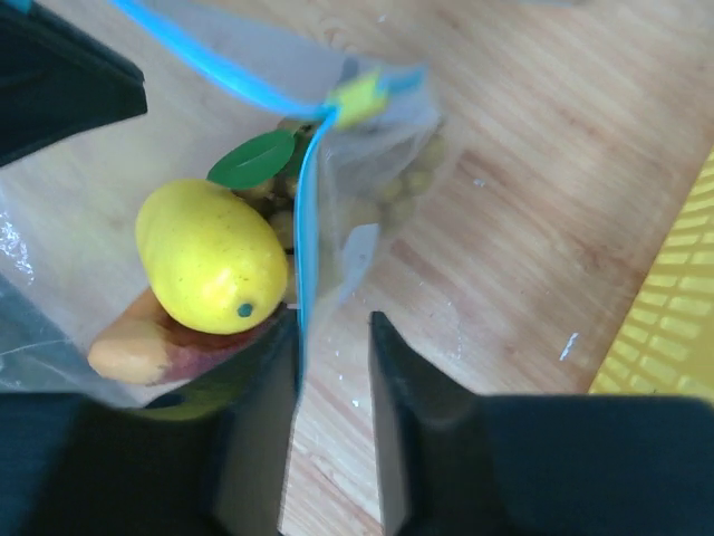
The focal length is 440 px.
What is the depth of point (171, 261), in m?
0.19
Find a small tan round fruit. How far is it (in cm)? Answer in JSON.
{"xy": [281, 222], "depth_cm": 20.7}
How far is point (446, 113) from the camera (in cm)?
36.8
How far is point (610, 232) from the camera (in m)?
0.35
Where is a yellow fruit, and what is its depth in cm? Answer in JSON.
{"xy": [212, 256], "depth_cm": 18.2}
